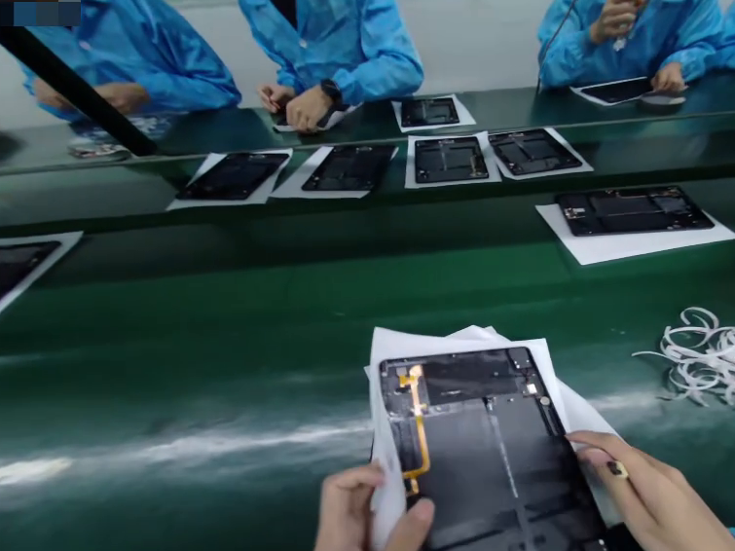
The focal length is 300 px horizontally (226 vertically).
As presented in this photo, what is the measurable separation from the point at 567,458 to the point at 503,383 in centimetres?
9.9

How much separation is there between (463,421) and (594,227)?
0.452 meters

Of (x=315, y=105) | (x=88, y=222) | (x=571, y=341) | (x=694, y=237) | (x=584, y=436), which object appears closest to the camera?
(x=584, y=436)

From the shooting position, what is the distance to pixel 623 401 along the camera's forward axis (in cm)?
24.2

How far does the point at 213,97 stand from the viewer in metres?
1.188

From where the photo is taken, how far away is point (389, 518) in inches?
7.44

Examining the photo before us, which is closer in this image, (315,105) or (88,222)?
(88,222)

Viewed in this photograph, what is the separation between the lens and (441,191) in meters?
0.620

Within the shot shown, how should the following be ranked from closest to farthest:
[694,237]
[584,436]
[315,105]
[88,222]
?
1. [584,436]
2. [694,237]
3. [88,222]
4. [315,105]

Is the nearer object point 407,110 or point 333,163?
point 333,163

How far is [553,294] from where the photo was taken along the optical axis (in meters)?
0.363

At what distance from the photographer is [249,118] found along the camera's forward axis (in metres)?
1.273

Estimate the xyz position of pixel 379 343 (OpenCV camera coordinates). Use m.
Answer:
(0.012, 0.086, 0.292)

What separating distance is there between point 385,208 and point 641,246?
45.5cm

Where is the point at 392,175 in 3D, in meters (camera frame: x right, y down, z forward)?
(0.062, -0.281, 0.703)

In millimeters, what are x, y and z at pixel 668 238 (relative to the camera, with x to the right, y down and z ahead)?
(463, -86, 369)

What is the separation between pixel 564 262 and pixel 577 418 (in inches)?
11.13

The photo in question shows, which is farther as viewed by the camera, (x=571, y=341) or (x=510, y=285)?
(x=510, y=285)

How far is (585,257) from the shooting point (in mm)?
392

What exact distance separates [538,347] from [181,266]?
1.876ft

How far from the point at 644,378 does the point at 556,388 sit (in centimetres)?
11.1

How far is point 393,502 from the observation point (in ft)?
0.632

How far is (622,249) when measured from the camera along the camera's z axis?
0.380 meters
